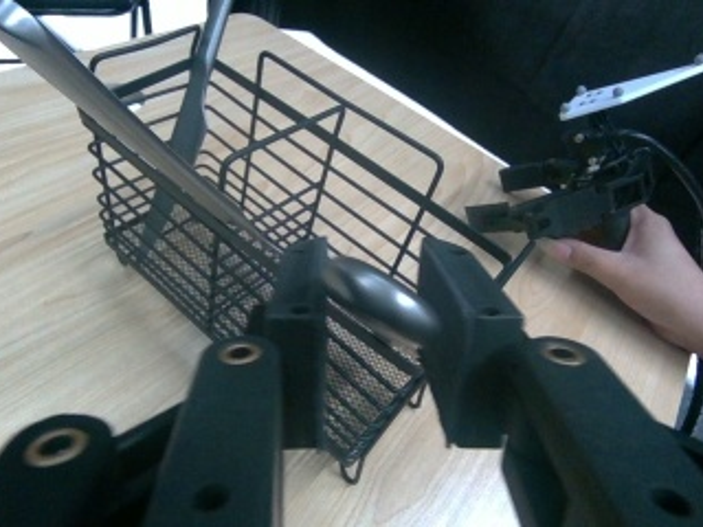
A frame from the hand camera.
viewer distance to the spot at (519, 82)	124 cm
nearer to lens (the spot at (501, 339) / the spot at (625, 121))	The spot at (501, 339)
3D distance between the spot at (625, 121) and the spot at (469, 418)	126 cm
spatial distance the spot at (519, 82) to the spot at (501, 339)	132 cm
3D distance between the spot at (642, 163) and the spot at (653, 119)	90 cm
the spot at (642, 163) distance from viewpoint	36 cm
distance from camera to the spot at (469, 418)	8 cm
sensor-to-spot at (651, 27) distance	101 cm
